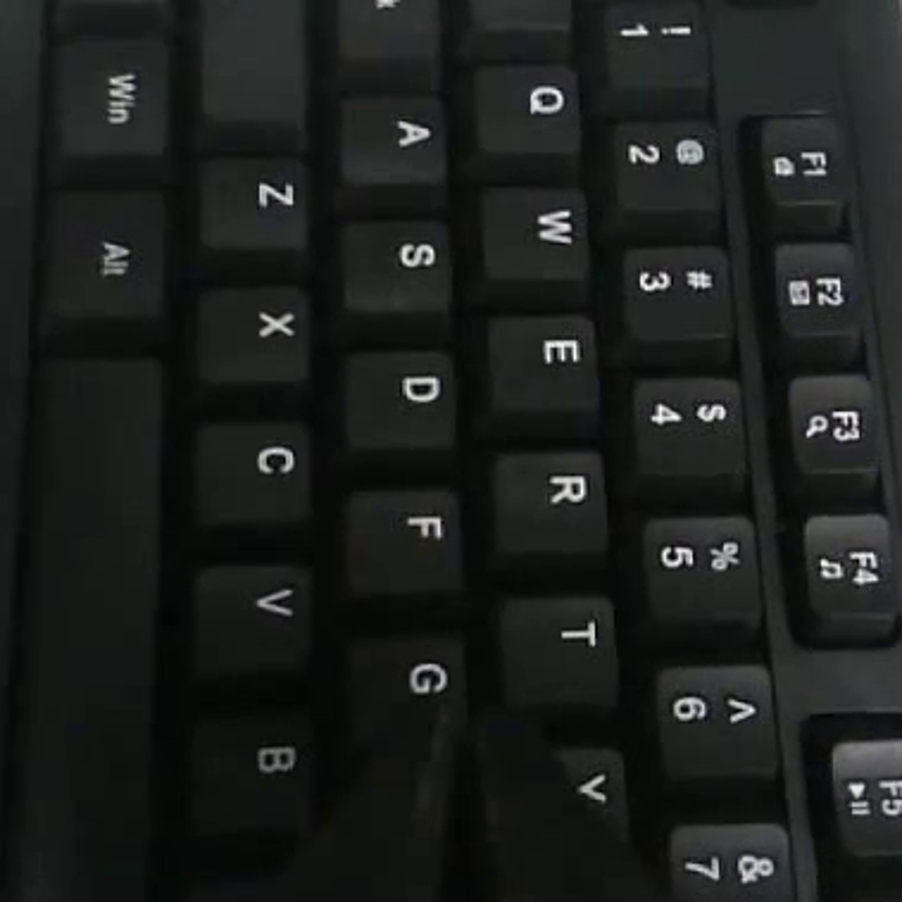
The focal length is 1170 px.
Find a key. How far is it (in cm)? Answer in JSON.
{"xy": [110, 108], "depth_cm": 16.2}
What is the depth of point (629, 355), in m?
0.157
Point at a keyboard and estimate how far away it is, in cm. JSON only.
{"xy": [381, 358], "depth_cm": 15.4}
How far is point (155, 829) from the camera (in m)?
0.139
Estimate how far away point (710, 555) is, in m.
0.149
